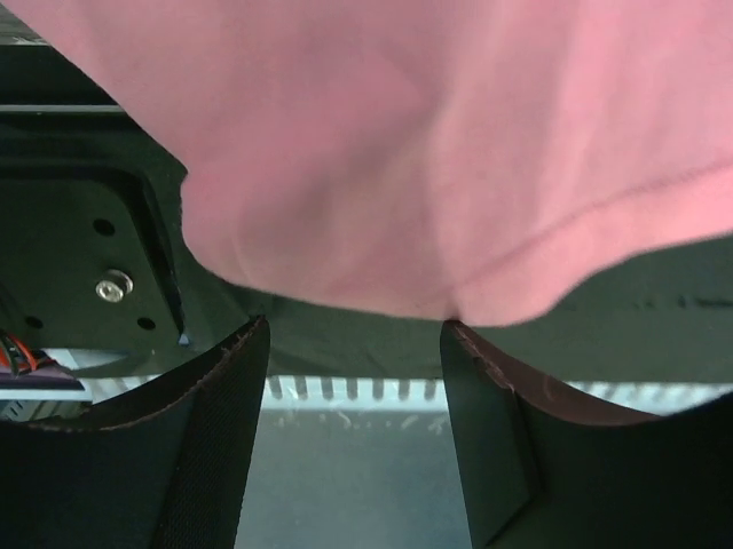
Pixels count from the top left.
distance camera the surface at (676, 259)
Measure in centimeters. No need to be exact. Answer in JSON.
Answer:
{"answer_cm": 14}
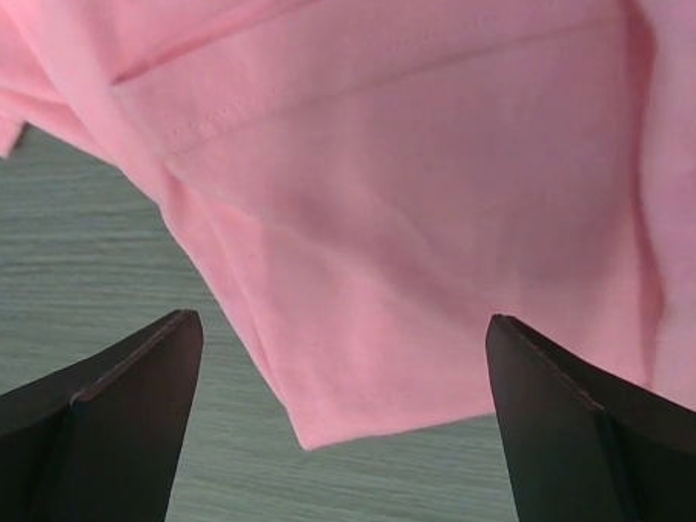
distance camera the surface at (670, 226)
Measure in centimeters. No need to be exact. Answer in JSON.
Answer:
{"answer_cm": 15}
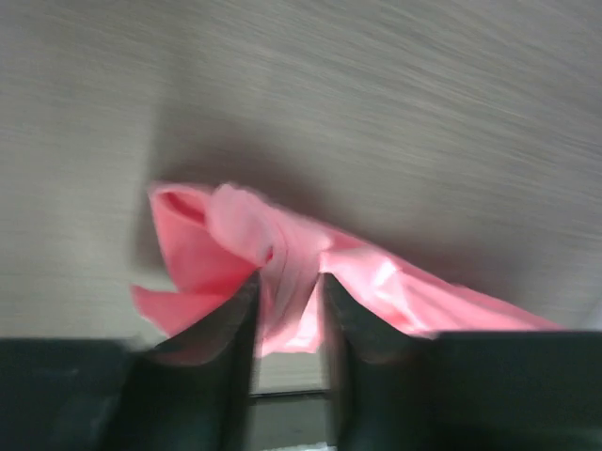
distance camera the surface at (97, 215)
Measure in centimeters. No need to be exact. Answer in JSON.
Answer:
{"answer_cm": 29}
